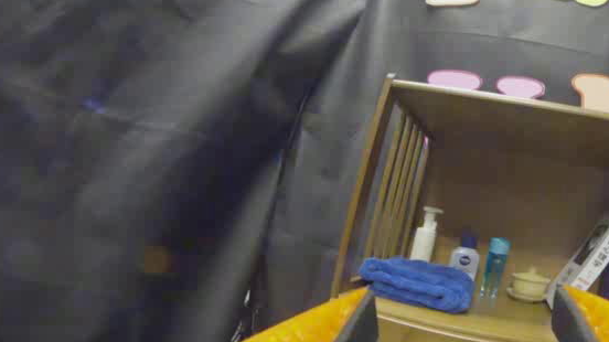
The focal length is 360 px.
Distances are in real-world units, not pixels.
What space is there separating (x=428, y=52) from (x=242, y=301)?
94.4cm

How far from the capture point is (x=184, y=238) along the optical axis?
80.2 cm

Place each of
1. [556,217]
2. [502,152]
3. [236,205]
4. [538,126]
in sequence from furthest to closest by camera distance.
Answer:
[236,205], [502,152], [556,217], [538,126]

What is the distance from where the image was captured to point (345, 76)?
38.86 inches

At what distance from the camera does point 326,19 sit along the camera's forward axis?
95.9cm

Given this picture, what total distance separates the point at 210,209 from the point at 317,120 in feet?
1.266

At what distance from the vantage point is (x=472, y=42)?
34.76 inches

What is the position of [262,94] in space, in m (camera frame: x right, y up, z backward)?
(-0.112, 0.202, -0.857)

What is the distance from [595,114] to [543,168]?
13.62 inches

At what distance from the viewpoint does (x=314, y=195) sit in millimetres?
940

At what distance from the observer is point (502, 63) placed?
2.706 feet

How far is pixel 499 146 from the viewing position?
696 millimetres

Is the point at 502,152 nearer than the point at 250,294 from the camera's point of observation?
Yes

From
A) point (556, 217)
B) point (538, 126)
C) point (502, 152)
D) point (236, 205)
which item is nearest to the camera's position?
point (538, 126)

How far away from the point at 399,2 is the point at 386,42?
19.6 cm

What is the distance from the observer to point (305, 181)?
0.946 m

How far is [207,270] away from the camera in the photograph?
0.875 meters

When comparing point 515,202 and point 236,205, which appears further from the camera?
point 236,205

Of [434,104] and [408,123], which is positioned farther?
[408,123]

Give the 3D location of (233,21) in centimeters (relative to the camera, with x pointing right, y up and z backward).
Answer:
(-19.2, 36.1, -74.4)

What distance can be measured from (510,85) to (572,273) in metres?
0.576

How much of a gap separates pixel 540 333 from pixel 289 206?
2.210 feet

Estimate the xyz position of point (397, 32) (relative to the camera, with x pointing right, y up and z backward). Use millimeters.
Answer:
(254, 484, -1007)
